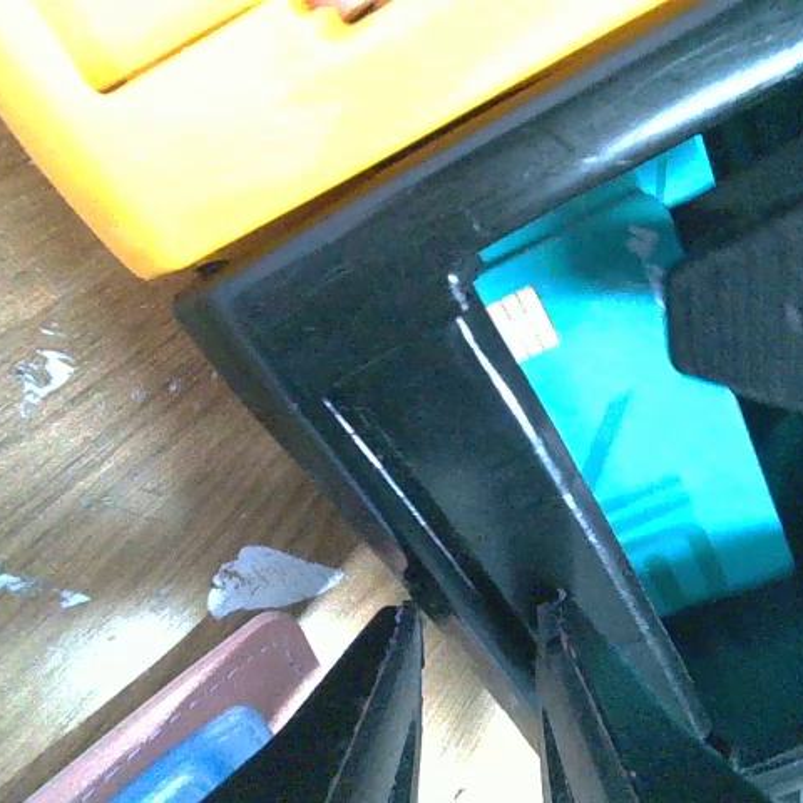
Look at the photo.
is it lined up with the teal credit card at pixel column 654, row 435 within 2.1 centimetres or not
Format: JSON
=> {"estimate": false}
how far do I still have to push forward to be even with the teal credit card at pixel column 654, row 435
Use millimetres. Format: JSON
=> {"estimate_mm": 24}
